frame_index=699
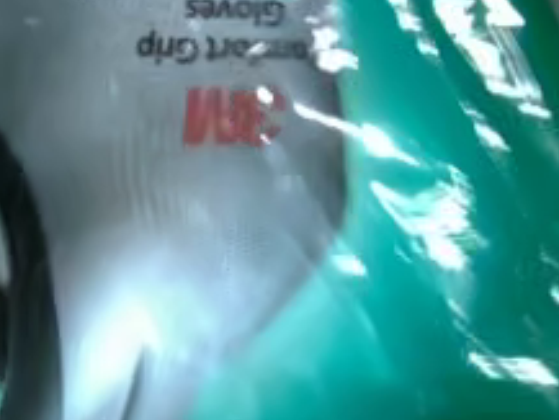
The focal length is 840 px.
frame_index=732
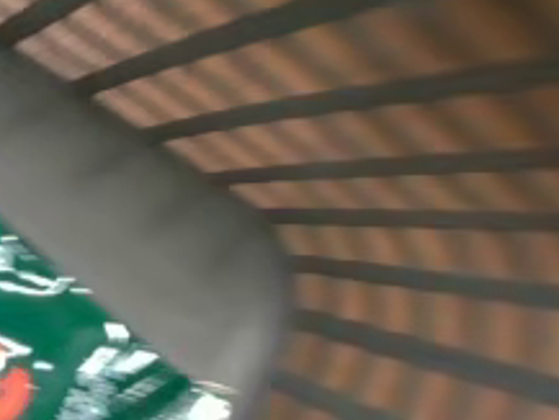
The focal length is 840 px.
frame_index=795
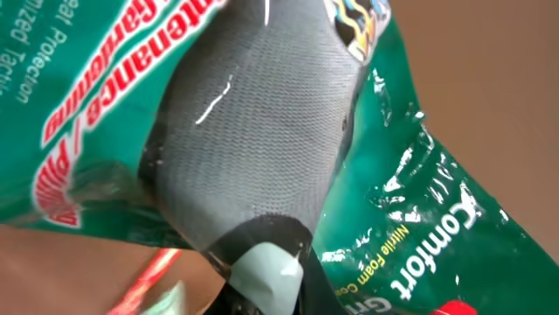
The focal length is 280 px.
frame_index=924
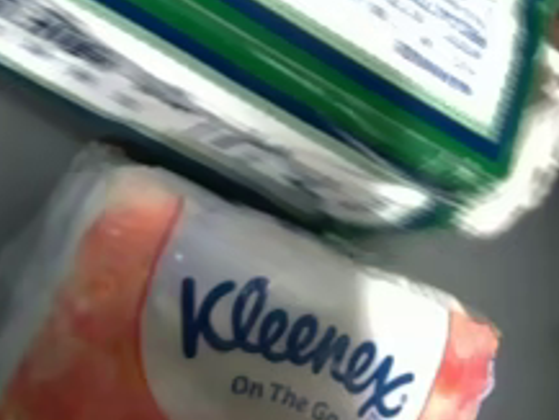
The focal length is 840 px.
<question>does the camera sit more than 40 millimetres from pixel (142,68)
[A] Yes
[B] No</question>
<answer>[A]</answer>
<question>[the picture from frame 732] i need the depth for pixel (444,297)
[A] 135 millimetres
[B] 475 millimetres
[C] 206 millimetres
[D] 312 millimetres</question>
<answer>[D]</answer>
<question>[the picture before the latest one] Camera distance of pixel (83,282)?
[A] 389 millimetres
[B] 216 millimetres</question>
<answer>[A]</answer>
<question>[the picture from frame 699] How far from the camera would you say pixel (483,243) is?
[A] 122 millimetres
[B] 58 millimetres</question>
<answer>[A]</answer>
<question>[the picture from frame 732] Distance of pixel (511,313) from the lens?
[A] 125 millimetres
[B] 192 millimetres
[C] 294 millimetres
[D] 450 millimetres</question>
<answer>[C]</answer>
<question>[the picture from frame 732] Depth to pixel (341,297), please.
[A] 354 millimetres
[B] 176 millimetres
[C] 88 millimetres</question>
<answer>[A]</answer>
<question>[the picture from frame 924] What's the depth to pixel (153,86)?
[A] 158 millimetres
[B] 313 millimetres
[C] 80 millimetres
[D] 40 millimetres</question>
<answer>[C]</answer>
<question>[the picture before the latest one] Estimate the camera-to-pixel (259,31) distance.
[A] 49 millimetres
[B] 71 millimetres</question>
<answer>[B]</answer>
